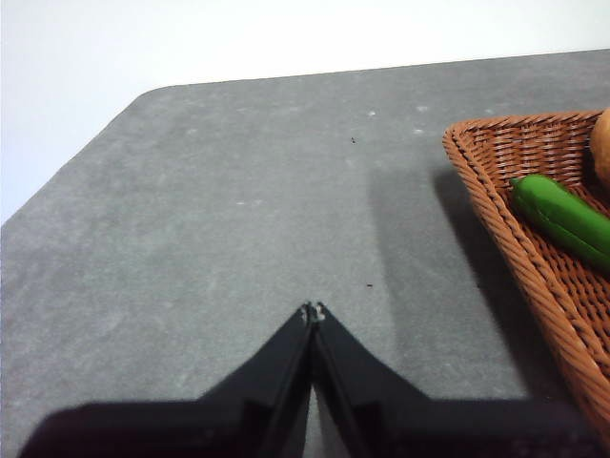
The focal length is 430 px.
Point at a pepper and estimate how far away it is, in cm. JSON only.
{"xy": [561, 218], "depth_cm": 29.0}
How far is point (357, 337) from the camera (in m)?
0.27
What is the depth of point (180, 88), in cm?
73.6
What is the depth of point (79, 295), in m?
0.32
